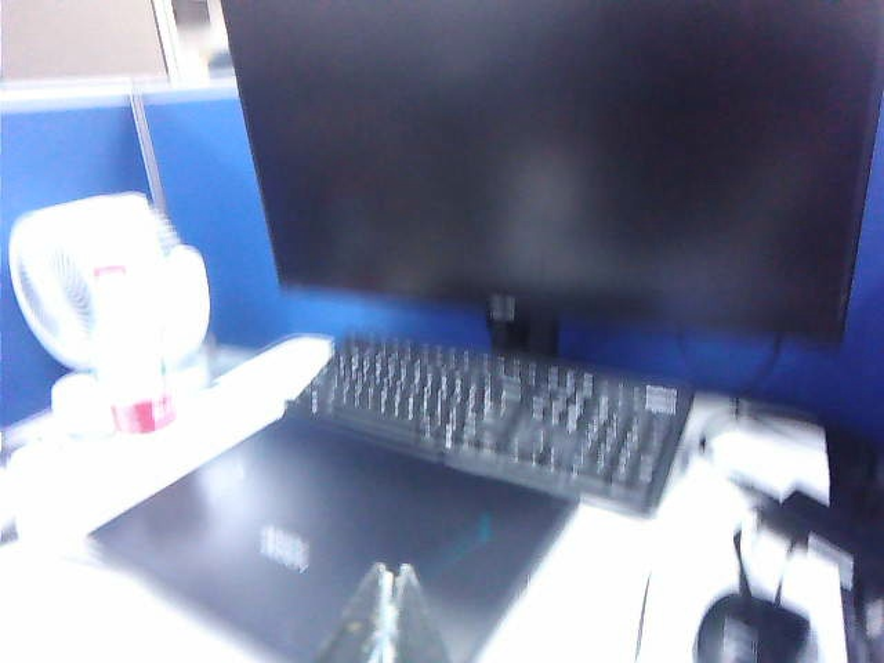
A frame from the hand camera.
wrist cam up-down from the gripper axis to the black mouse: Down: 277 millimeters
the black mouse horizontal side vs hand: Right
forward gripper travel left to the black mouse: 175 millimeters
